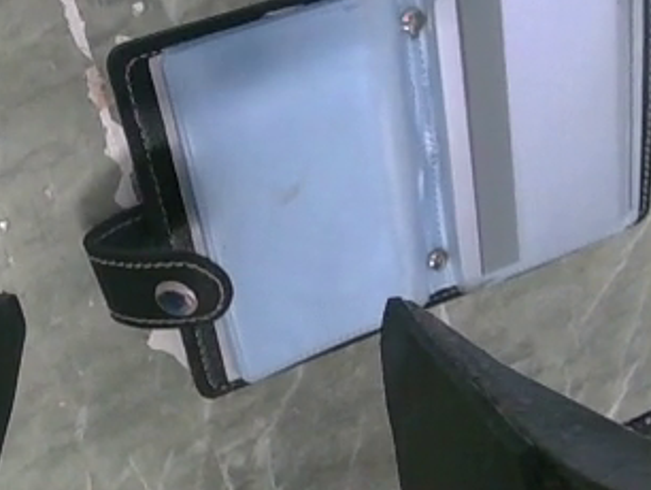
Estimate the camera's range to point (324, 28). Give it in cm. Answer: 20.3 cm.
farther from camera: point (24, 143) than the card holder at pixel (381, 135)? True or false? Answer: False.
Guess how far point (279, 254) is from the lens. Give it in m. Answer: 0.222 m.
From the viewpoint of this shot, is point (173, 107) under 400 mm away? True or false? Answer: True.
